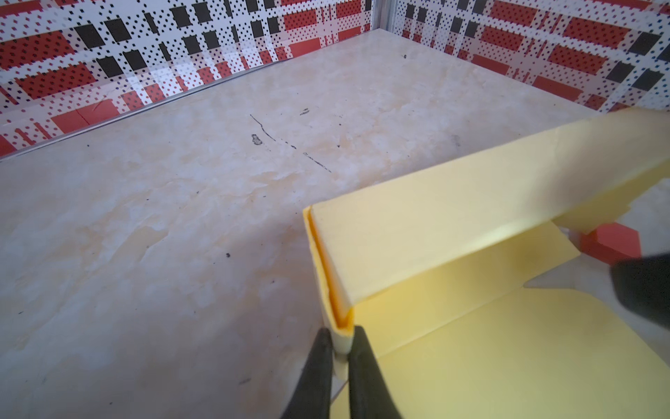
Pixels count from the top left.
the small red block located at (612,241) camera depth:
18 cm.
camera range to pixel (251,332):
16 cm.
camera-to-pixel (261,219) distance:
21 cm.
